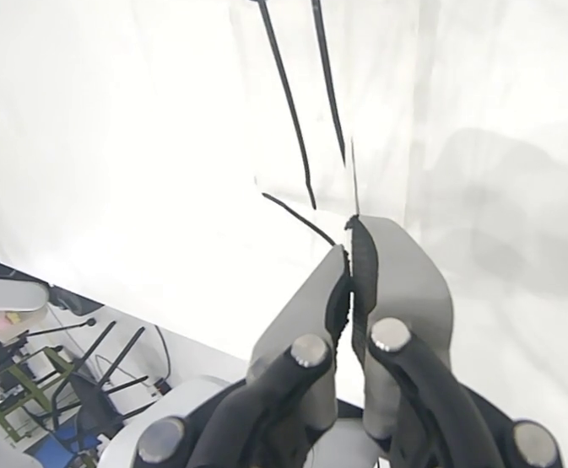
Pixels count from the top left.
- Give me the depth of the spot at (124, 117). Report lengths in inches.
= 10.7
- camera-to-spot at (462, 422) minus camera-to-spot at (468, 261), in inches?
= -3.2
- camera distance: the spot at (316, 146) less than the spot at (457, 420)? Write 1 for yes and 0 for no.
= 0
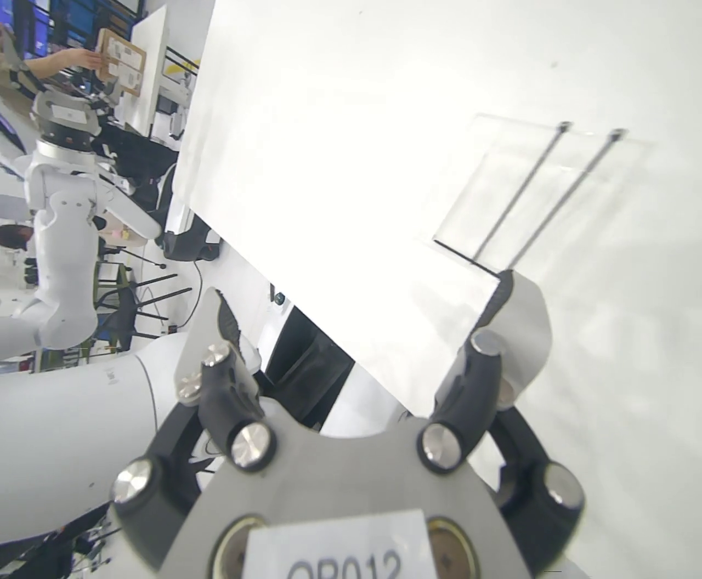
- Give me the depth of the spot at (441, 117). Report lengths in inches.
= 8.9
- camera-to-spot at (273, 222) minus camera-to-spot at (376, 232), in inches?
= 4.5
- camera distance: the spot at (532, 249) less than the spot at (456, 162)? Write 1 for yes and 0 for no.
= 1
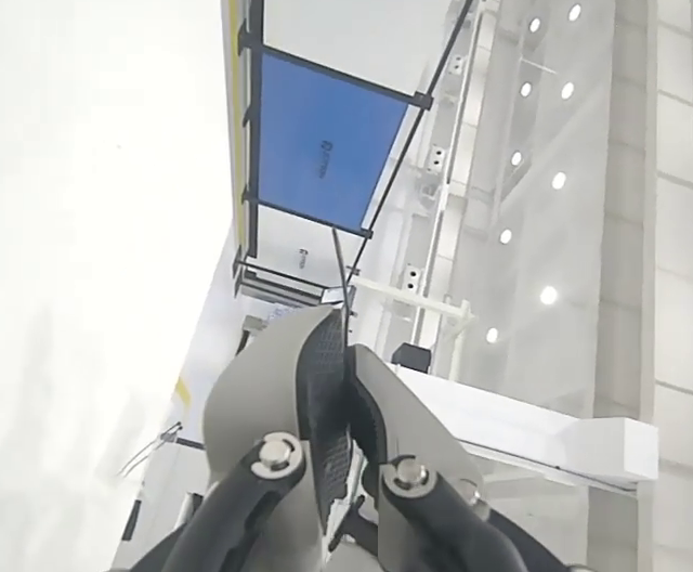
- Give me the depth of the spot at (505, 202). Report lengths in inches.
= 239.9
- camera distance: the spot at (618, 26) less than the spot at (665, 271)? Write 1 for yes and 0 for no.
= 0
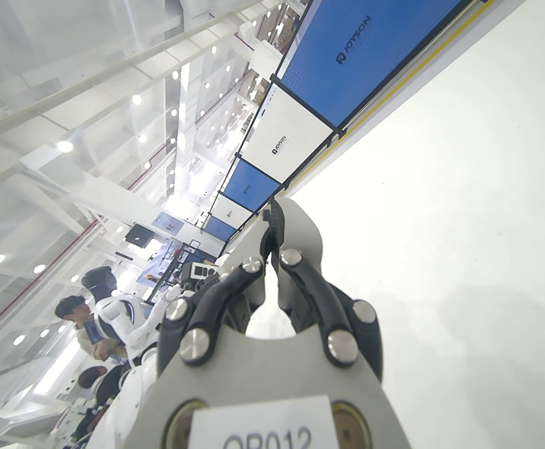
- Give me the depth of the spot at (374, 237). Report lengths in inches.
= 11.3
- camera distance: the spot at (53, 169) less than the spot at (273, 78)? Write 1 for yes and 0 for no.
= 0
